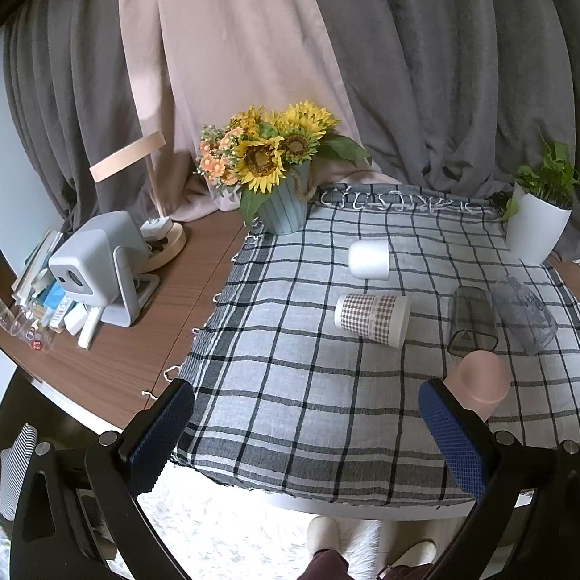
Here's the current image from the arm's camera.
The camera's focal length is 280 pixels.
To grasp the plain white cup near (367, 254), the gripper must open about 0.06 m.
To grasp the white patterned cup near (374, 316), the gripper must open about 0.06 m.
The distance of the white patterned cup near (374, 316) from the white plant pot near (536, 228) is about 0.41 m.
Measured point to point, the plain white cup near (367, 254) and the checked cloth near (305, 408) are 0.25 m apart.
